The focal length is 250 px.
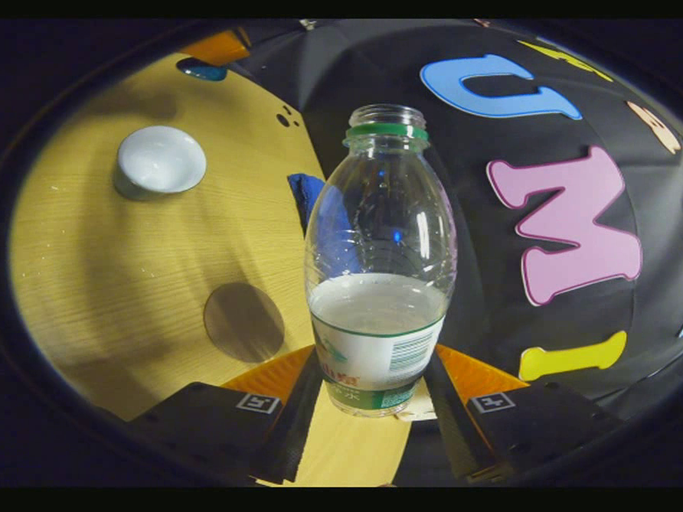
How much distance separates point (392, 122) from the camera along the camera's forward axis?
8.6 cm

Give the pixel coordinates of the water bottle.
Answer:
(379, 261)

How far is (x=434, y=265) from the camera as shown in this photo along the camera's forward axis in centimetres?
8.7

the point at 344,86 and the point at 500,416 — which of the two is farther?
the point at 344,86

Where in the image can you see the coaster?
(243,322)

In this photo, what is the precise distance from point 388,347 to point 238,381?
0.071 m

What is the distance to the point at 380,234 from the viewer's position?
0.085 metres

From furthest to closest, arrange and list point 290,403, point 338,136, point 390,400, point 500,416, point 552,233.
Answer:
point 338,136, point 552,233, point 390,400, point 290,403, point 500,416

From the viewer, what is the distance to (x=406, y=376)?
0.103 meters

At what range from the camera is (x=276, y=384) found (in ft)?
0.311

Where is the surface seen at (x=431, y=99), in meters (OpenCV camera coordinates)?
(0.234, -0.509, 0.550)

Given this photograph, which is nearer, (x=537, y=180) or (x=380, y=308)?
(x=380, y=308)

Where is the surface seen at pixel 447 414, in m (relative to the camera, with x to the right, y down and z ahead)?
(0.041, 0.070, 0.074)

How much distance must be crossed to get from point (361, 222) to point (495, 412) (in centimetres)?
8.9

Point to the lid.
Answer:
[204,71]

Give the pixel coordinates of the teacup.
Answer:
(159, 161)

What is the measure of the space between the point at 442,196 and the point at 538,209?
575mm

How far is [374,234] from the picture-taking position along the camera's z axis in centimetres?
8.5

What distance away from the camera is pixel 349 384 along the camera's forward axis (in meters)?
0.107

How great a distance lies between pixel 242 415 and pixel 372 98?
809 mm

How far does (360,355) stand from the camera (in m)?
0.096
